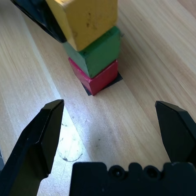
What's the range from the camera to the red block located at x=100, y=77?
175 mm.

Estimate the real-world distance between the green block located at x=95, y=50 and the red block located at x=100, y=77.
47 mm.

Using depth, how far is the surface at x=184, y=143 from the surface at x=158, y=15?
210 mm.

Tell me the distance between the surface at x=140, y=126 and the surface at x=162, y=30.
139 mm.

